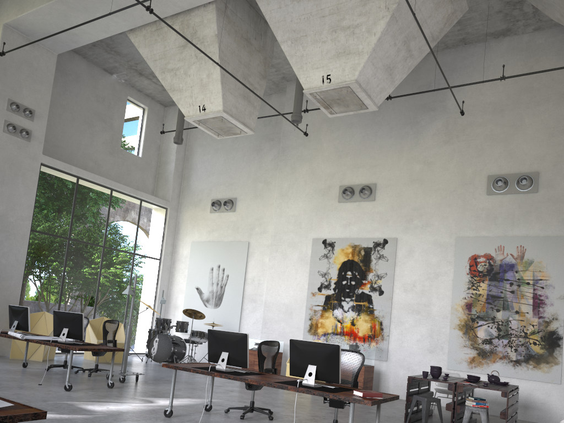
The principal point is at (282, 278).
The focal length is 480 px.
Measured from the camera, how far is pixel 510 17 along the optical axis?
1051cm

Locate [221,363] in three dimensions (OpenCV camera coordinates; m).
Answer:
(-0.84, 1.17, 6.66)

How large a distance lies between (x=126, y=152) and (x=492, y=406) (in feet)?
42.0

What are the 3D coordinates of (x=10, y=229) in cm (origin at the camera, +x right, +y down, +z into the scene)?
(-659, -119, 1175)

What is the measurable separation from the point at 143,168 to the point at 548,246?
40.2 ft

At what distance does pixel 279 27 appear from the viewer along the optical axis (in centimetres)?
938

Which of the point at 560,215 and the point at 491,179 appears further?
the point at 491,179

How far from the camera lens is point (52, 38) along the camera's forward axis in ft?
38.9

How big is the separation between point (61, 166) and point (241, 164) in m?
5.27

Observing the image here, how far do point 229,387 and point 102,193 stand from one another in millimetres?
27453

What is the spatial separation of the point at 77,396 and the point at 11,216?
637cm

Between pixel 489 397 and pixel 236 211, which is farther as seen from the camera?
pixel 236 211

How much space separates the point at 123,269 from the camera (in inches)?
1323

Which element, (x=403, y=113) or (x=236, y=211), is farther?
(x=236, y=211)

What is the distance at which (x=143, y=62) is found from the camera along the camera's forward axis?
1404 cm

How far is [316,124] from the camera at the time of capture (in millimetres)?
13592

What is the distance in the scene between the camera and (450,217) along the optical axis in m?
11.3

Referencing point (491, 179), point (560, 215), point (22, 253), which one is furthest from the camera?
point (22, 253)

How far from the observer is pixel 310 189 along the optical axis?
1340 cm

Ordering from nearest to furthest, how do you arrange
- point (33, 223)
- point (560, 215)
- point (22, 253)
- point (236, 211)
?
1. point (560, 215)
2. point (22, 253)
3. point (236, 211)
4. point (33, 223)

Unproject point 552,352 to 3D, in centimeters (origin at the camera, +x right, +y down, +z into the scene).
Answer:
(550, 151, 984)

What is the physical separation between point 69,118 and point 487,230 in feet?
38.1

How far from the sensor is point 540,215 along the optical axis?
33.9 feet
